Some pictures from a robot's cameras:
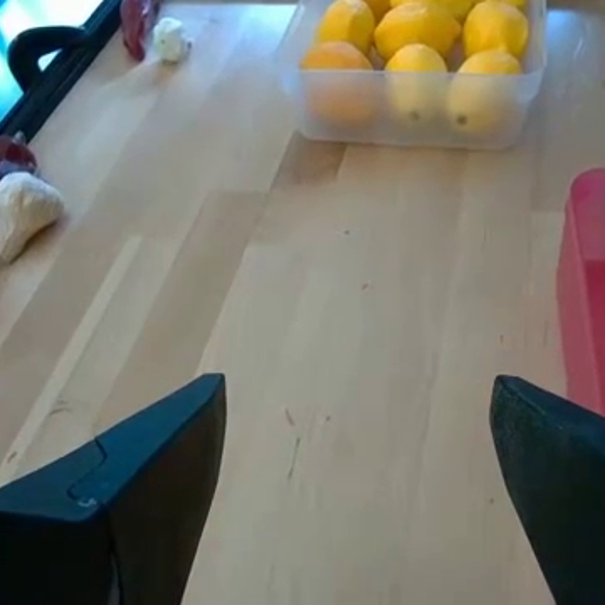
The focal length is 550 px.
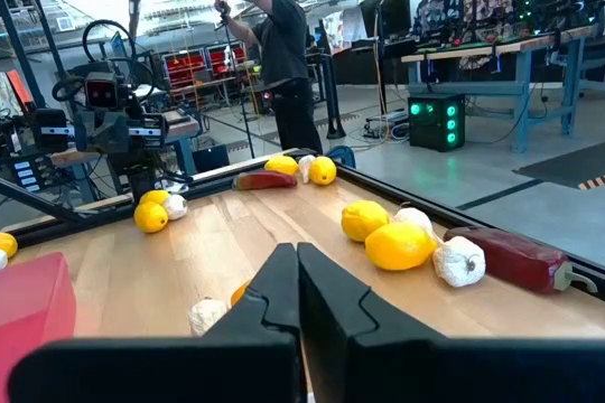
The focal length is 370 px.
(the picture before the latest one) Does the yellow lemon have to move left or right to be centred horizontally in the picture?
Left
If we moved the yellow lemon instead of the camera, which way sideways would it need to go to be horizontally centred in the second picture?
Right
